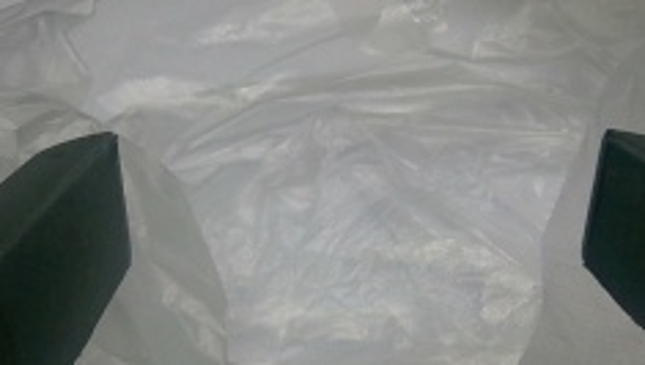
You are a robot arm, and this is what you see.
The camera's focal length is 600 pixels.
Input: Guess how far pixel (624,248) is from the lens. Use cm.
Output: Estimated at 10 cm.
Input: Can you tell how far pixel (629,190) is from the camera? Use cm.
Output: I'd say 10 cm.
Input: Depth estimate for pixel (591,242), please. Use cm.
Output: Approximately 11 cm.
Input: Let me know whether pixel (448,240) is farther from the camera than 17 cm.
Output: Yes.
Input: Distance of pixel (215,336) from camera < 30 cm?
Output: Yes.
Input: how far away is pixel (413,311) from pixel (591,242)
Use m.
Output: Looks like 0.10 m.
